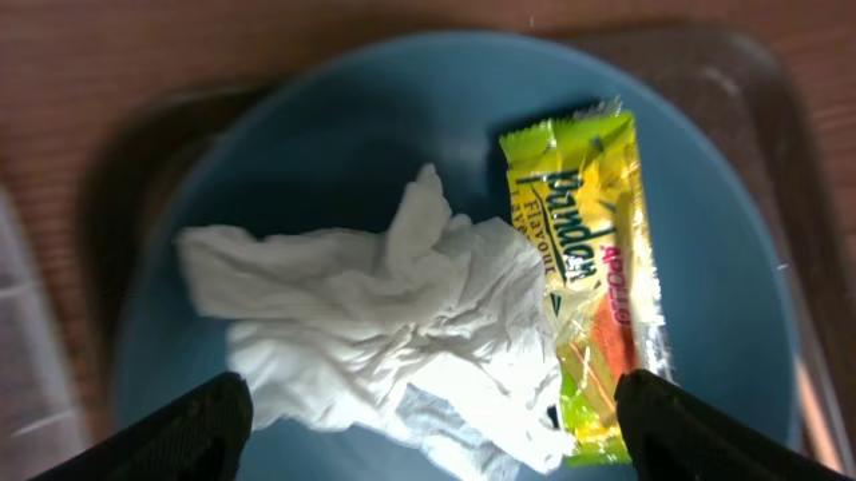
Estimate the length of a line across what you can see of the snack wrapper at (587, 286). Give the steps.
Real size ≈ 3.8 cm
Edges: (547, 292), (655, 276)
Size in pixels = √((655 - 547)² + (292 - 276)²) = 109 px
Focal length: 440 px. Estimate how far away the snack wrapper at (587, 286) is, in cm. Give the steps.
Distance from the camera = focal length · real size / size in pixels = 440 · 3.8 / 109 = 15.3 cm
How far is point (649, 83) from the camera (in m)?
0.20
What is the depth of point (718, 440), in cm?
6.4
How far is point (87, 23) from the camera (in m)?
0.17
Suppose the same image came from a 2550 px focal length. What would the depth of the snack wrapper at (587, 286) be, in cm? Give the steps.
Distance from the camera = focal length · real size / size in pixels = 2550 · 3.8 / 109 = 88.9 cm
